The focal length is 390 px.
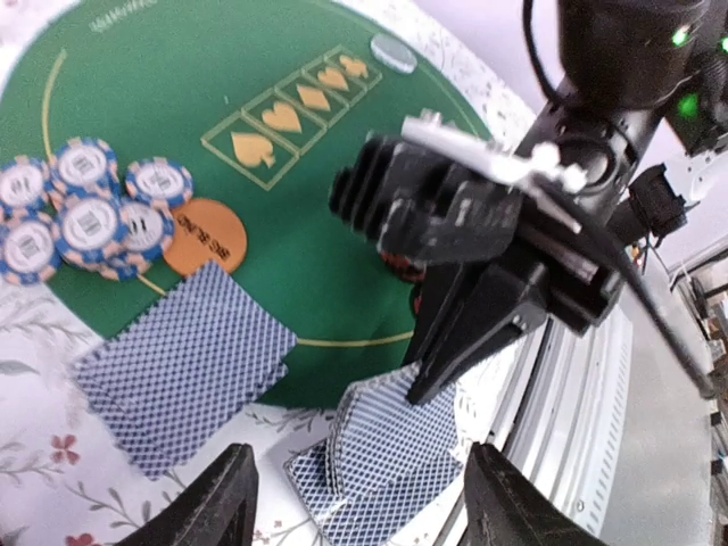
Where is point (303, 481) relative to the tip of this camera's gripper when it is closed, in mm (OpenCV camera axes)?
(-27, 48, 66)

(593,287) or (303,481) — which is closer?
(593,287)

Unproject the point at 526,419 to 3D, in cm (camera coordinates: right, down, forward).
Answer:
(12.6, 11.5, 26.1)

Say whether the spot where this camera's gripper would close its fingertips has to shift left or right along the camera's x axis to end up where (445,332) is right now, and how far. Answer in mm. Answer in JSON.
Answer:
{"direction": "right", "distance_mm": 35}

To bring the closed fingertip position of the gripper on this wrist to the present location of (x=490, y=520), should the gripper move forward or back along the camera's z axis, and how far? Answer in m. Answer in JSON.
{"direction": "back", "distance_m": 0.018}

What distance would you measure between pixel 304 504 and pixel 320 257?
13.8cm

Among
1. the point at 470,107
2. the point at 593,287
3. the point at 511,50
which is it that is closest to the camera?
the point at 593,287

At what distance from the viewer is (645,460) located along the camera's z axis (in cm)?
31.6

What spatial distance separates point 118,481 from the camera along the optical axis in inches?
4.97

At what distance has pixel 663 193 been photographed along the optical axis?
379mm

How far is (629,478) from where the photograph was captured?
0.944 ft

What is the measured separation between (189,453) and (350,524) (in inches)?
3.28

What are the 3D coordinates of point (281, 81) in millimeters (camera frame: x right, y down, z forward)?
(-65, -154, 292)

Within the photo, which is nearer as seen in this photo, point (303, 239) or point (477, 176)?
point (477, 176)

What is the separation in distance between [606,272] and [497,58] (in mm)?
646

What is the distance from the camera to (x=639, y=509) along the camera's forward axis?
27.8 centimetres

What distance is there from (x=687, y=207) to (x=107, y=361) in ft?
1.867

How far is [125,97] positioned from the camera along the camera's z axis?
210 millimetres

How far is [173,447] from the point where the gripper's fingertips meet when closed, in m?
0.097

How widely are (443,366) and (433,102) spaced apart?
33.2 cm

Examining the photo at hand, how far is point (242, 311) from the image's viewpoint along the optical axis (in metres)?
0.187

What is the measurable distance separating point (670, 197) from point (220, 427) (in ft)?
1.712

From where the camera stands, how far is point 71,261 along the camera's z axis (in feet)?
0.471

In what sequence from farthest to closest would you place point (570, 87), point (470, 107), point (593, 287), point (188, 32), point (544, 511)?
point (470, 107) → point (188, 32) → point (570, 87) → point (593, 287) → point (544, 511)

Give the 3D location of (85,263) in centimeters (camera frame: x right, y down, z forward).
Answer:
(-12.5, -0.2, 14.6)

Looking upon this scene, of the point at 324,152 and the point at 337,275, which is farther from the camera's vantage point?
the point at 324,152

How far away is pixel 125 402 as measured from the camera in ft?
0.463
